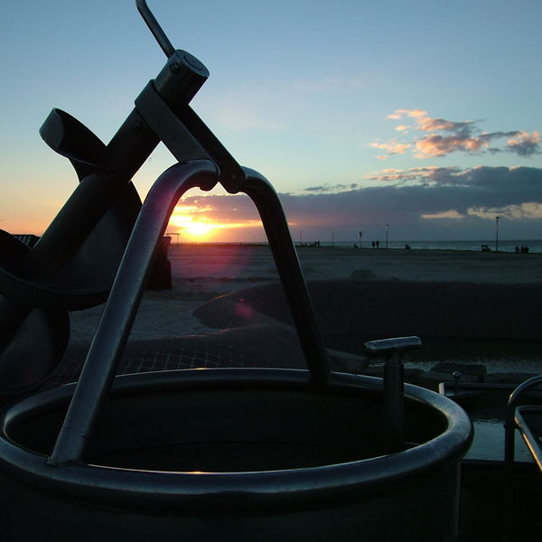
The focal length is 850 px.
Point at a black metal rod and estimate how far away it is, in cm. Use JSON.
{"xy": [124, 303], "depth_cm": 129.0}
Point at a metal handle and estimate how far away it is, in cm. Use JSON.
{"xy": [393, 386], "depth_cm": 163.0}
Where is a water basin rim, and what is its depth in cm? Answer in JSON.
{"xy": [230, 481], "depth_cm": 120.0}
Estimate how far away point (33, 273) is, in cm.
162.3
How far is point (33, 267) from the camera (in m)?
1.62
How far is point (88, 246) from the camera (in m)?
1.66
